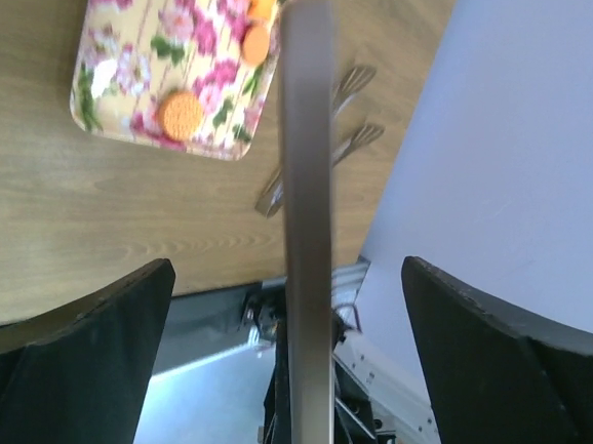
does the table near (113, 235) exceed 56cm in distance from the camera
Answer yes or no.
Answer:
No.
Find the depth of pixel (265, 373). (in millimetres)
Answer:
788mm.
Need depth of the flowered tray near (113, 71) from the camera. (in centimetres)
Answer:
34.5cm.
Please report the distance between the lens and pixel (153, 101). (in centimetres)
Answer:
38.4cm.
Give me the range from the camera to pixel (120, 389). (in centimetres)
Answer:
10.5cm.
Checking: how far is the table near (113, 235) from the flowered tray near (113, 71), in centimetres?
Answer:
16.5cm.
